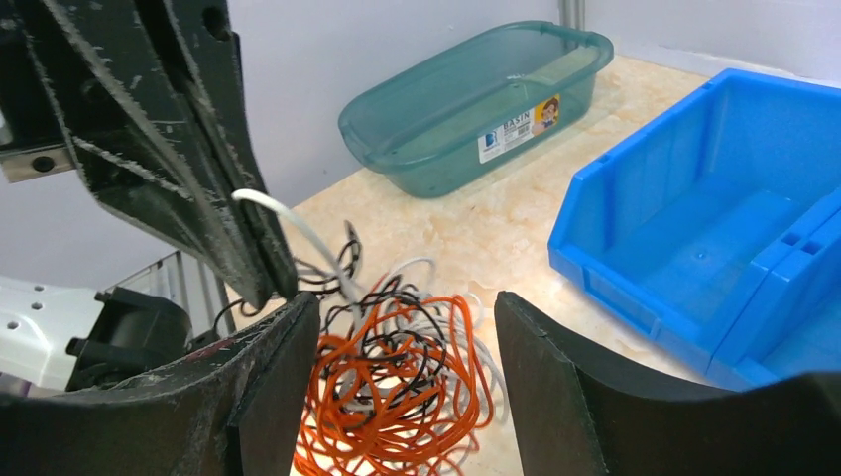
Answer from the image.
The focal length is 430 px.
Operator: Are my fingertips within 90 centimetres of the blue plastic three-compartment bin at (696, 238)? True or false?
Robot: true
